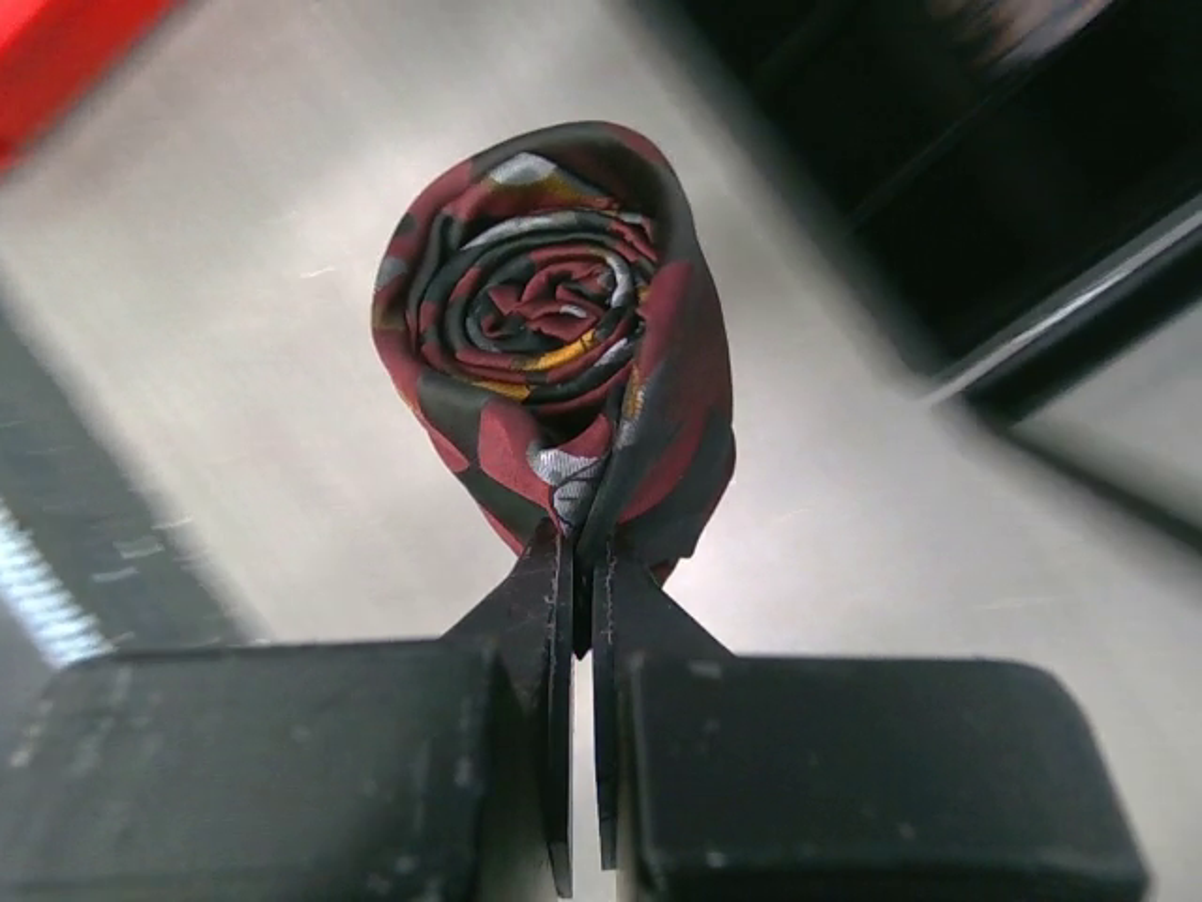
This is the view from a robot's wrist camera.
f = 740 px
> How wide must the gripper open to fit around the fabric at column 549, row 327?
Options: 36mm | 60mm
60mm
